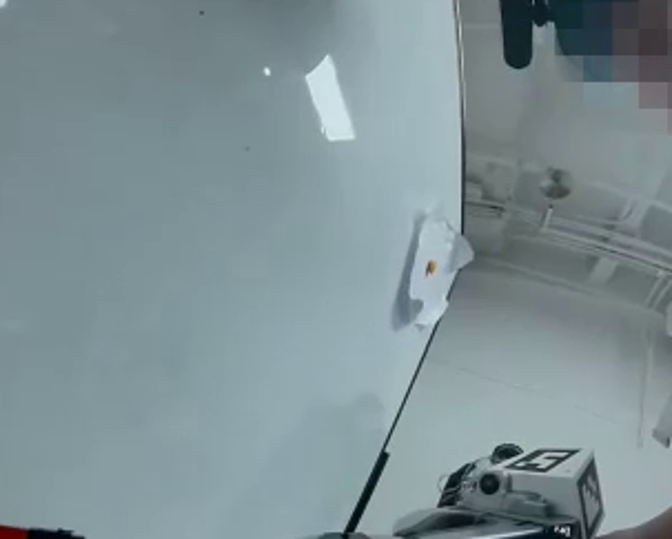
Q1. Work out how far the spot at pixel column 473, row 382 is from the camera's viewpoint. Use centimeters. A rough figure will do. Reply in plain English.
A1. The spot at pixel column 473, row 382 has a depth from the camera of 226 centimeters.

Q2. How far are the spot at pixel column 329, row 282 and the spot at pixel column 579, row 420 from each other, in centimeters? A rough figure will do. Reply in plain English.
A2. Measured point to point, the spot at pixel column 329, row 282 and the spot at pixel column 579, row 420 are 250 centimeters apart.

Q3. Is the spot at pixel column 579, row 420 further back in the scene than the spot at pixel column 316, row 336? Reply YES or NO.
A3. YES.

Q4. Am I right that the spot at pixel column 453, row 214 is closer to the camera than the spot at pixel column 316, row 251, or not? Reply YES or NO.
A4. NO.

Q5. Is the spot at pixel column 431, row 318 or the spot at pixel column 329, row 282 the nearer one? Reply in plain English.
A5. Measured from the camera, the closer of the spot at pixel column 431, row 318 and the spot at pixel column 329, row 282 is the spot at pixel column 329, row 282.

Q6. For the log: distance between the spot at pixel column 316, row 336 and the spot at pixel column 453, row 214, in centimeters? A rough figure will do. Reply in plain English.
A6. Going straight from the spot at pixel column 316, row 336 to the spot at pixel column 453, row 214 covers 55 centimeters.

